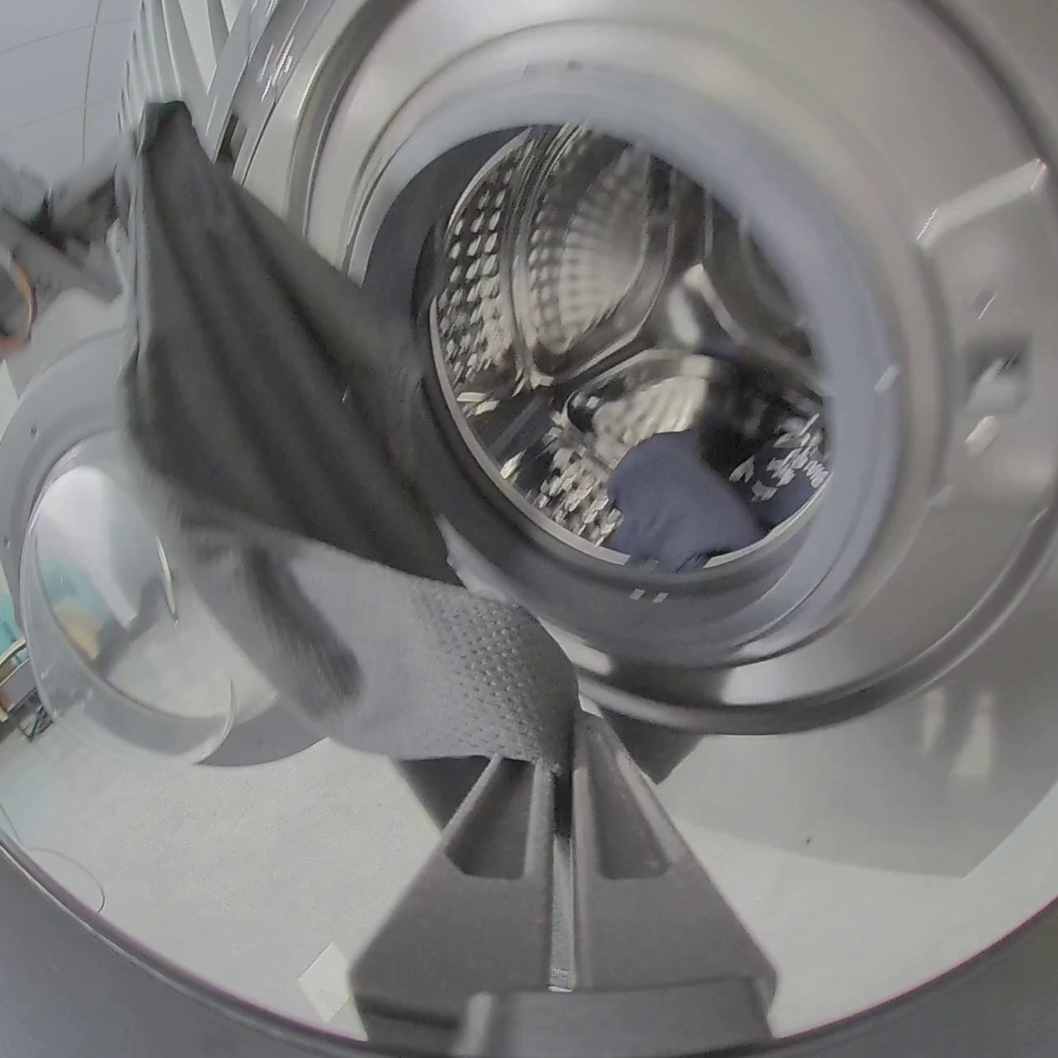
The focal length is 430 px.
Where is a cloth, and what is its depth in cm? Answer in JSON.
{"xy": [685, 517], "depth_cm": 30.2}
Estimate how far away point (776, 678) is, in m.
0.213
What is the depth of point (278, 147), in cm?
20.6
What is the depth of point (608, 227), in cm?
41.7
